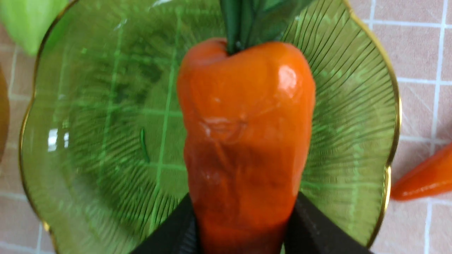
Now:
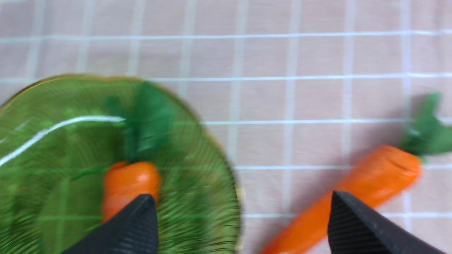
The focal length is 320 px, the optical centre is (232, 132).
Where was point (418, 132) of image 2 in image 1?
out of view
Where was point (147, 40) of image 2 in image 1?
out of view
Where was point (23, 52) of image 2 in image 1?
out of view
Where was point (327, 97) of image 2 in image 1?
out of view
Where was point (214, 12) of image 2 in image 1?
out of view
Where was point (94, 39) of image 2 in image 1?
out of view
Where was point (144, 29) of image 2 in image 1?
out of view
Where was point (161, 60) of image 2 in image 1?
out of view
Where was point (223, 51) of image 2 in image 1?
out of view
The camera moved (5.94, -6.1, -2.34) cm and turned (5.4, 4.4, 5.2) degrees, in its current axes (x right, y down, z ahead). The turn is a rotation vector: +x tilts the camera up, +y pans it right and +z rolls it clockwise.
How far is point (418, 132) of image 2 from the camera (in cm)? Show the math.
In image 1: out of view, so can't triangulate
Depth by eye ≈ 24.5 cm
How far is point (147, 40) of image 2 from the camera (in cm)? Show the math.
In image 1: out of view, so can't triangulate
Depth by eye ≈ 27.1 cm
